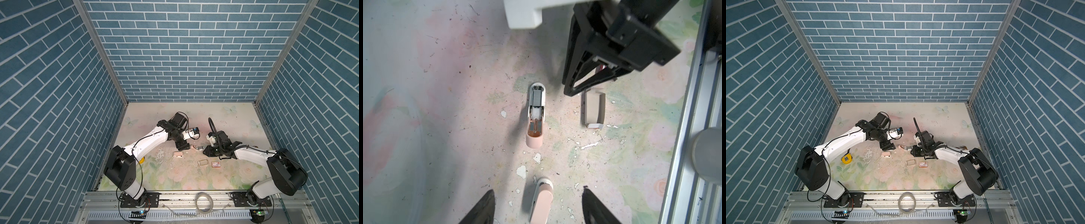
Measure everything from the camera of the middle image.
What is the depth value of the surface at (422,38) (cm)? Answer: 23.1
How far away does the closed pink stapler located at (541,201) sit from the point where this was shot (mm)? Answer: 184
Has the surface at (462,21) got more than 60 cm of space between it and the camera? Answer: No
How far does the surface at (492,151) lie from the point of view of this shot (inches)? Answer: 8.8
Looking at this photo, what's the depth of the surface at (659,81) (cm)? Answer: 22.6
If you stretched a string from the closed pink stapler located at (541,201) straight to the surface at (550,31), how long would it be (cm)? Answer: 26.8
